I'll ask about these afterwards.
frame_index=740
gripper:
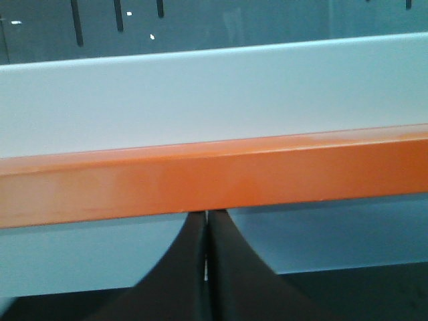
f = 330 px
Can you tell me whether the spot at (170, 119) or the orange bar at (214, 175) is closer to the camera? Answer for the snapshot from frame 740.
I'd say the orange bar at (214, 175).
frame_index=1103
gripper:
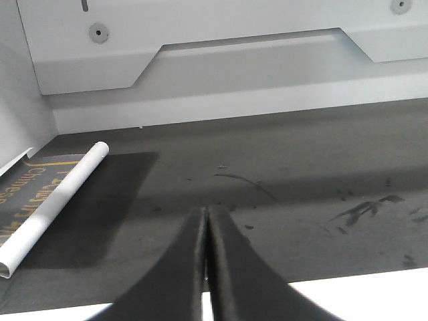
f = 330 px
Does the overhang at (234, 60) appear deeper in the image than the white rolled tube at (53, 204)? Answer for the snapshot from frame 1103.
Yes.
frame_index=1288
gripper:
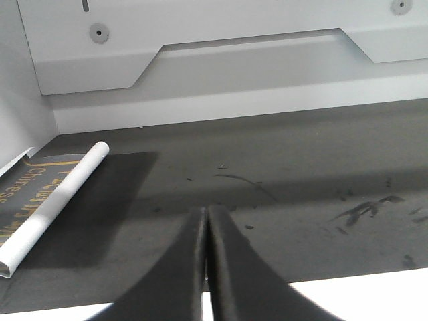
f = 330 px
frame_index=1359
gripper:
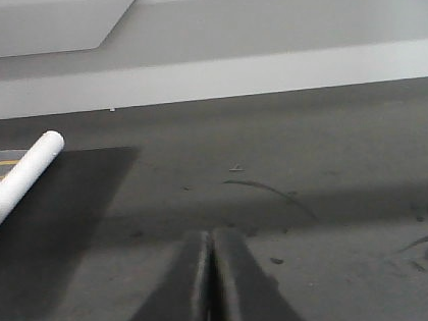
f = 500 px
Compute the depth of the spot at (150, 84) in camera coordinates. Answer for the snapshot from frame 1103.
Roughly 978 mm from the viewpoint.
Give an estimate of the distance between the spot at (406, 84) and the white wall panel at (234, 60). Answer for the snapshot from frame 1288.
Around 537 mm, point to point.
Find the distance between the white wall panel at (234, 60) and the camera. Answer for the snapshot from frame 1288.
Depth: 964 mm.
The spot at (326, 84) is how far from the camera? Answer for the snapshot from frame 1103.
The spot at (326, 84) sits about 1006 mm away.
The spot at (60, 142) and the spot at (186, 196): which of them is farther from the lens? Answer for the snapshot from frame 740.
The spot at (60, 142) is further.
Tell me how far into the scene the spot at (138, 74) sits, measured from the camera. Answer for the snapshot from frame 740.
Somewhere near 143 mm.
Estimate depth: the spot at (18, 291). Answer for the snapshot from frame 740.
Depth: 165 mm.
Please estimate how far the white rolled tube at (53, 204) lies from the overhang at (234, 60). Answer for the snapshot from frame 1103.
My estimate is 644 mm.
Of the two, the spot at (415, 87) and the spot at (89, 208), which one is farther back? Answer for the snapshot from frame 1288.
The spot at (415, 87), I'd say.
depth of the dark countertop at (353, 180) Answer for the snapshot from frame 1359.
The dark countertop at (353, 180) sits about 628 mm away.
